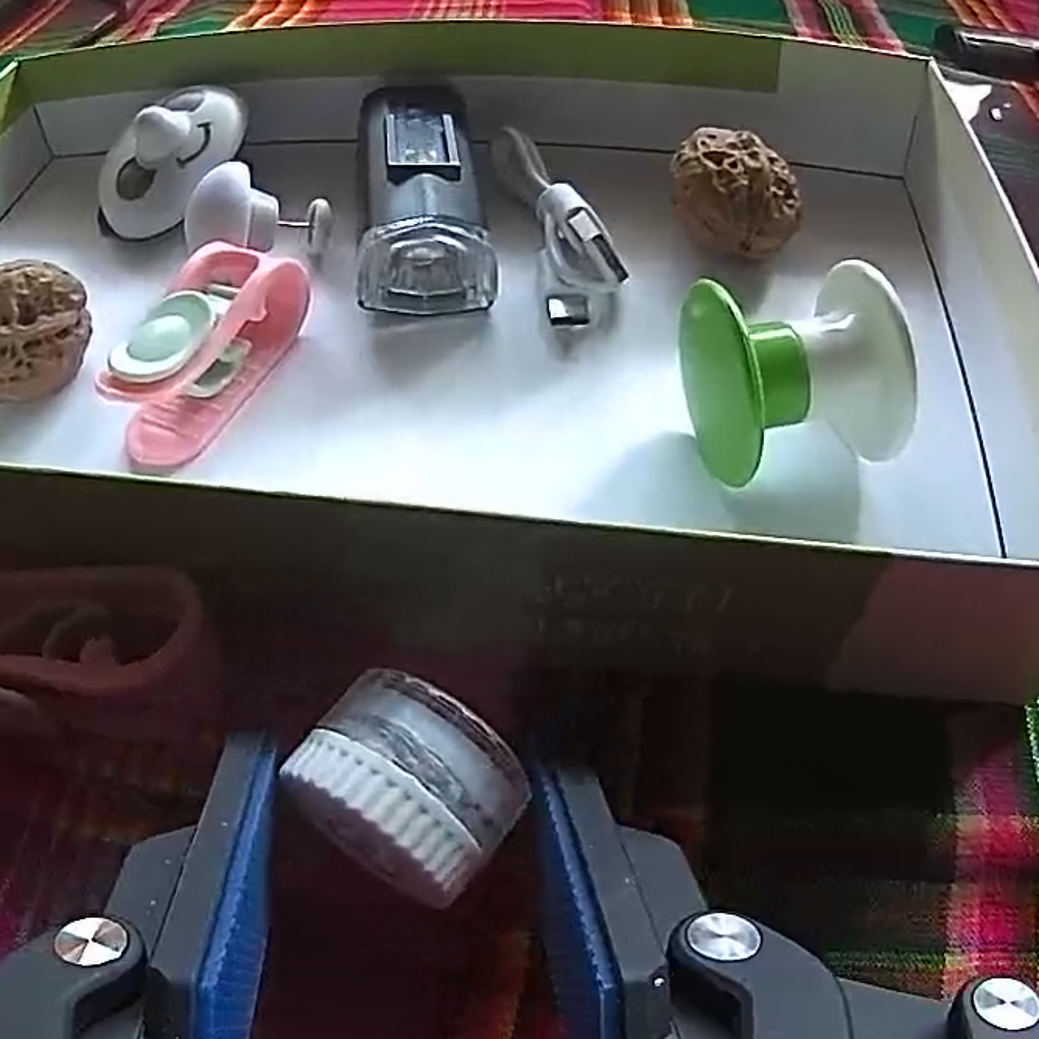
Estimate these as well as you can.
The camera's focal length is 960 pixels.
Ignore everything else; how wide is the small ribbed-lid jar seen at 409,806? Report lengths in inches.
about 1.0 inches
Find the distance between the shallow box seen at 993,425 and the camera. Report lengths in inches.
about 5.8 inches
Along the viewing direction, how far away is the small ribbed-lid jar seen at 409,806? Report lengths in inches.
about 4.0 inches
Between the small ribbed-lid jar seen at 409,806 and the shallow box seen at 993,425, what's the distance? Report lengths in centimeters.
about 12.6 centimeters
